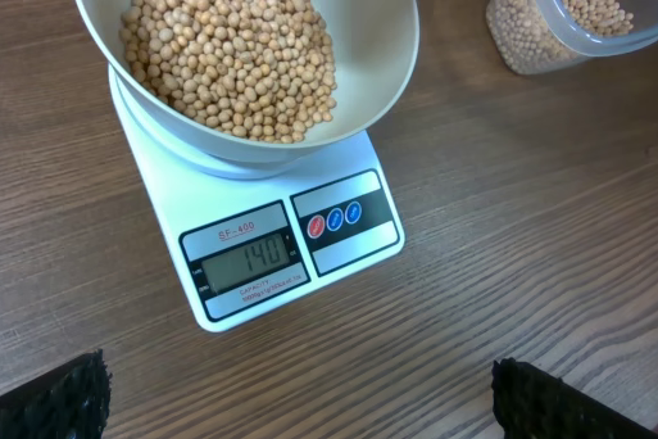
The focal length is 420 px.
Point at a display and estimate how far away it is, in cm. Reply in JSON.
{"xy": [246, 262], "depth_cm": 25.4}
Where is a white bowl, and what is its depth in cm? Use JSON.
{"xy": [371, 25], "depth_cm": 25.1}
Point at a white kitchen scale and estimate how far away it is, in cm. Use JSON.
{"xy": [275, 226], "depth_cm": 26.2}
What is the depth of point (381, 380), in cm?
28.6
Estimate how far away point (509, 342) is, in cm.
32.5
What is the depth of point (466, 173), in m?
0.345
